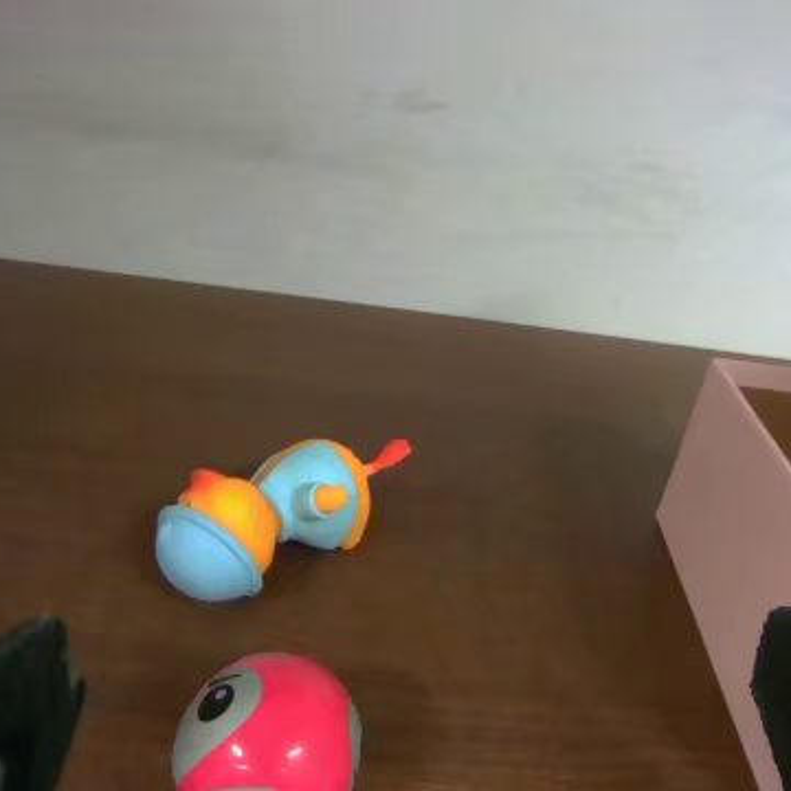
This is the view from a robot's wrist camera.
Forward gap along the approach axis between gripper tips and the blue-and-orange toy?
Around 203mm
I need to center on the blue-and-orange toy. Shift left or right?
Left
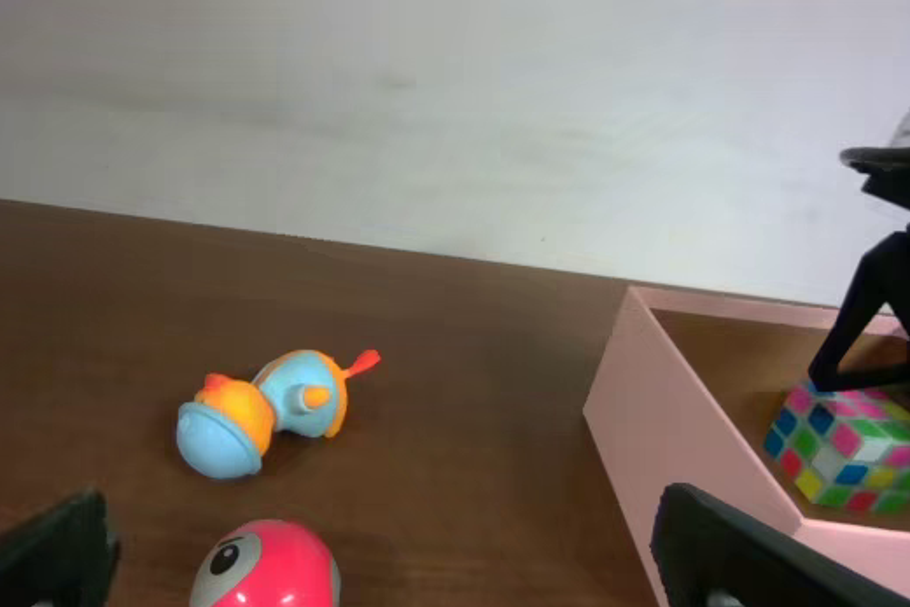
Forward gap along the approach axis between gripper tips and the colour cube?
Around 184mm
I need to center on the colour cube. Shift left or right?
Right
